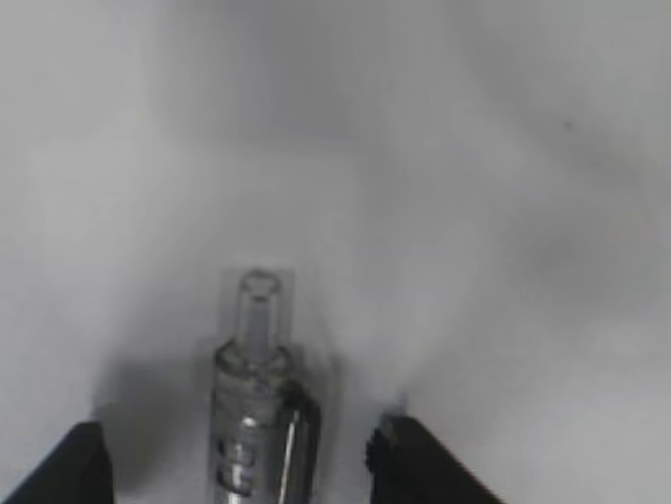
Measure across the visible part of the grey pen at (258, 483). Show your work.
True span ≈ 1.5 cm
Edges: (206, 481), (311, 487)
Span in the image = √((311 − 206)² + (487 − 481)²) = 105 px
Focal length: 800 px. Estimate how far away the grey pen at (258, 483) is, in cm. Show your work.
Distance from the camera = focal length × true span ÷ span in the image = 800 × 1.5 ÷ 105 = 11.4 cm
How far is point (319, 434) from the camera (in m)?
0.12
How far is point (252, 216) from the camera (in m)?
0.11
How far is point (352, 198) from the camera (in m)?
0.10
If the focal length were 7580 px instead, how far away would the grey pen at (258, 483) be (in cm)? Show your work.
Distance from the camera = focal length × true span ÷ span in the image = 7580 × 1.5 ÷ 105 = 108.3 cm
